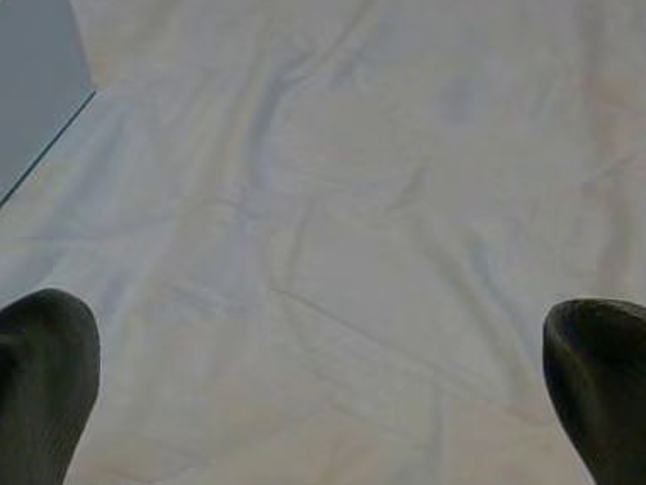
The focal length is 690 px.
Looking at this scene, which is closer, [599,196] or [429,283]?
[429,283]

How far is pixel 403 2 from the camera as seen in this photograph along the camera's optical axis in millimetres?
405

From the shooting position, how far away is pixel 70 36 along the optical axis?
299mm

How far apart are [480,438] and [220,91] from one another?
0.204 metres

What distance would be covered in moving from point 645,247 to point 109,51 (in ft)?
0.875

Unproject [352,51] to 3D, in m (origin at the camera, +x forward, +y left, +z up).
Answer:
(0.361, -0.015, 0.099)

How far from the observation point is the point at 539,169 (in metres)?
0.298

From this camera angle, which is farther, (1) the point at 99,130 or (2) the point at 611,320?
(1) the point at 99,130

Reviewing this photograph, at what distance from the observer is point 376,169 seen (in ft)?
0.961

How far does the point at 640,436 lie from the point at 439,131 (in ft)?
0.798

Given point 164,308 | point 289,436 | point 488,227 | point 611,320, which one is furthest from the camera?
point 488,227

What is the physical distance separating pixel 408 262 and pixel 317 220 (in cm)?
4.0

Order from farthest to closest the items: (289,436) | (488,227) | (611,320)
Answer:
1. (488,227)
2. (289,436)
3. (611,320)

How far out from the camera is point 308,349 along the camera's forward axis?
8.88 inches

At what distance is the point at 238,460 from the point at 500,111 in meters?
0.209

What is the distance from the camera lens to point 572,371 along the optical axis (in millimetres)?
98

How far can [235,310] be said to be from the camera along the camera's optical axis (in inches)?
9.27

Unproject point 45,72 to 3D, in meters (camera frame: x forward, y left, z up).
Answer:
(0.283, 0.118, 0.072)

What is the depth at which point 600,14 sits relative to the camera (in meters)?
0.402

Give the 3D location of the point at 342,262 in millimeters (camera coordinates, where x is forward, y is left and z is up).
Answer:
(253, -7, -8)

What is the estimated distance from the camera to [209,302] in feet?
0.779

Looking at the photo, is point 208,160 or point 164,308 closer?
point 164,308

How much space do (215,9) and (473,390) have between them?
10.72 inches
